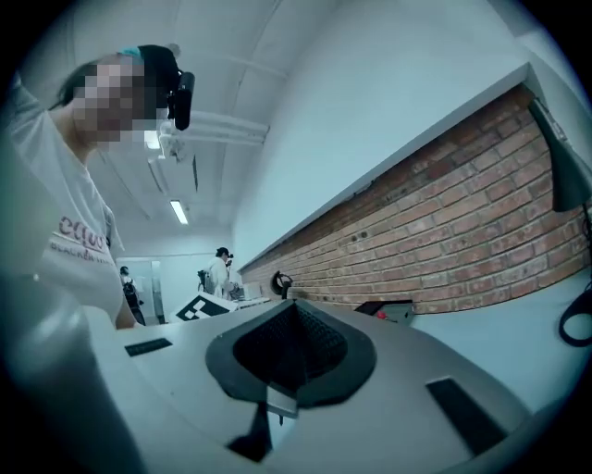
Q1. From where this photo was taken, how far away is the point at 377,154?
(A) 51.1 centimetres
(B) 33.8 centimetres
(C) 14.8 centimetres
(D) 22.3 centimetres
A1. A

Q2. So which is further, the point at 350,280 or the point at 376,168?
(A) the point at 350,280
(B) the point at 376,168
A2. A

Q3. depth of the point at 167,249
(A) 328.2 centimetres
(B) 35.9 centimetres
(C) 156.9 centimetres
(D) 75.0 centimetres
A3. A

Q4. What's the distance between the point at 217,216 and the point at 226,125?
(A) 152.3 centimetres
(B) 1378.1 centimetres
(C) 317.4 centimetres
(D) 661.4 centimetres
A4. C

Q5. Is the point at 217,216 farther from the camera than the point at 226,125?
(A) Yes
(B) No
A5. A

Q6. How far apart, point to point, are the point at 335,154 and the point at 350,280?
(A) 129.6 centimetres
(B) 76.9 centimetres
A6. B

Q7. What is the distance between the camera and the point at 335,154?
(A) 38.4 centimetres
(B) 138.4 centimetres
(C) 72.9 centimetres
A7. C

